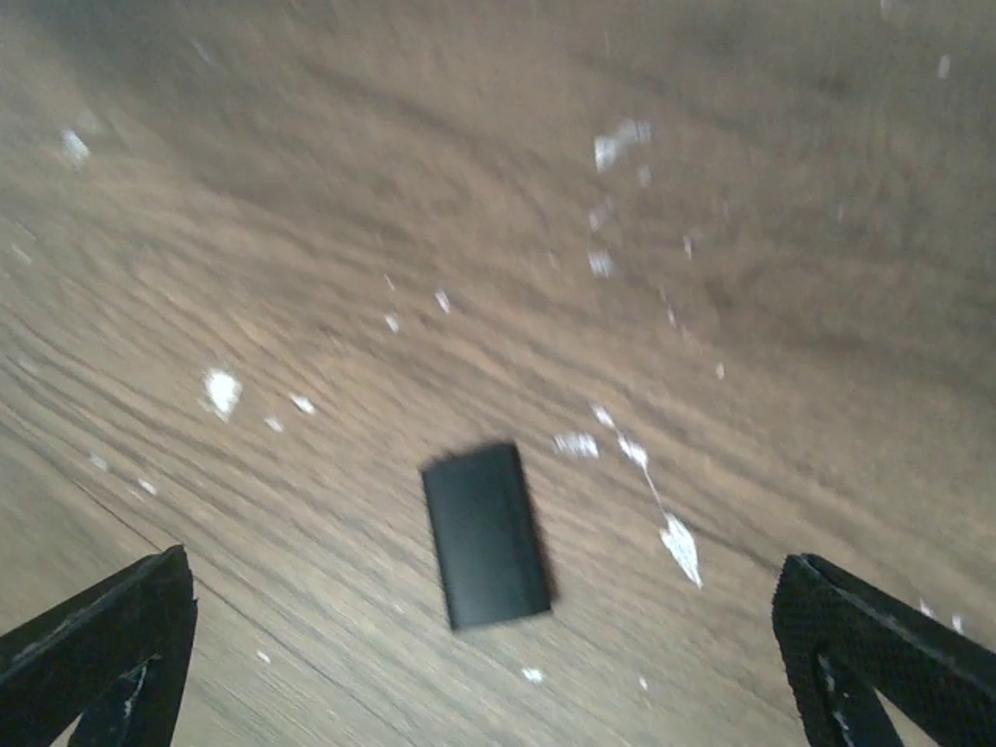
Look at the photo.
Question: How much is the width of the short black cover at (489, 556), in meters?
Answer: Close to 0.038m.

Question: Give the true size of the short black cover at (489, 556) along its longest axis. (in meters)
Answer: Maybe 0.061m.

